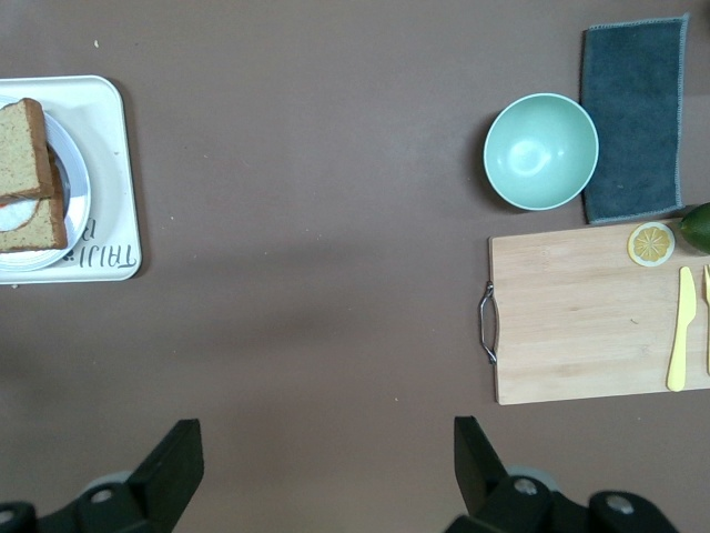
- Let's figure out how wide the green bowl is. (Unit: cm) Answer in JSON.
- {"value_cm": 13.0}
